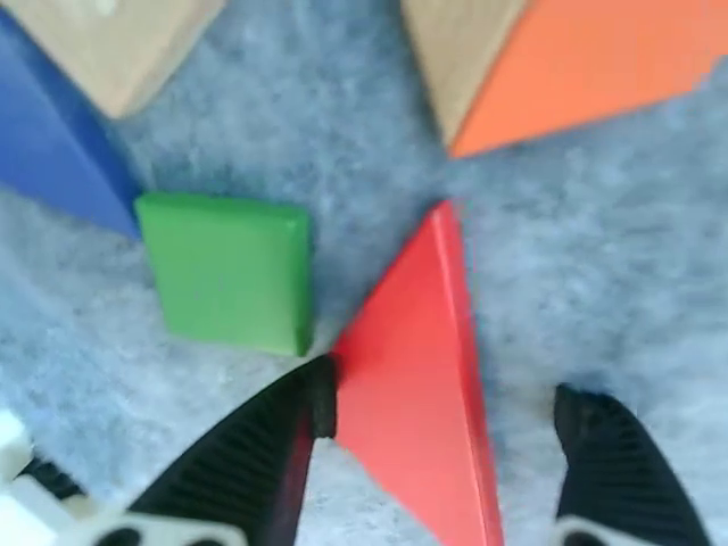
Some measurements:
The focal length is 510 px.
> Is it the spot at pixel <350, 388> or the spot at pixel <151, 357> that's closer to the camera?
The spot at pixel <350, 388>.
> What is the distance between the spot at pixel <350, 388> and the spot at pixel <650, 134>, measured point to point?
About 84mm.
> depth check: the spot at pixel <650, 134> beyond the spot at pixel <67, 281>?
No.
> Camera distance of the spot at pixel <436, 108>?
About 77mm.
> What's the spatial distance between the spot at pixel <151, 357> and the spot at pixel <81, 160>?
About 66mm.
> Judging from the image, how far is the spot at pixel <436, 108> from the spot at pixel <67, 281>?
About 118mm.
> Is the spot at pixel <81, 160> less than 50mm away from where the picture was taken?
No.
> Find the depth of the spot at pixel <688, 307>.
About 87mm.
